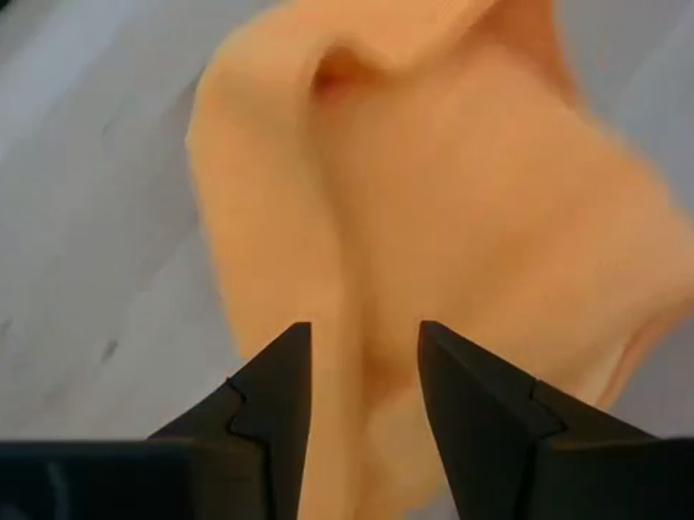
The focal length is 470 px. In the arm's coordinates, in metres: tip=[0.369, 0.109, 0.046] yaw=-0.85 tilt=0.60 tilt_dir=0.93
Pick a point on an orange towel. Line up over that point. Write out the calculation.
Orange towel: at (438, 202)
Spot straight below the gripper: (374, 351)
Gap right in the picture ~ 0.021 m
Gap up in the picture ~ 0.042 m
Picture right, in the arm's axes = (cos(yaw), sin(yaw)) = (cos(-0.85), sin(-0.85)) = (0.660, -0.751)
Picture up, in the arm's axes = (-sin(yaw), cos(yaw)) = (0.751, 0.660)
Move = gap right * picture right + gap up * picture up = 0.021 * (0.660, -0.751) + 0.042 * (0.751, 0.660) = (0.045, 0.012) m
New position = tip + move = (0.369, 0.109) + (0.045, 0.012) = (0.414, 0.121) m
Length of the move = sqrt(0.045**2 + 0.012**2) = 0.047 m
Lined up before moving (within 0.02 m)? 0.047 >= 0.02, so no
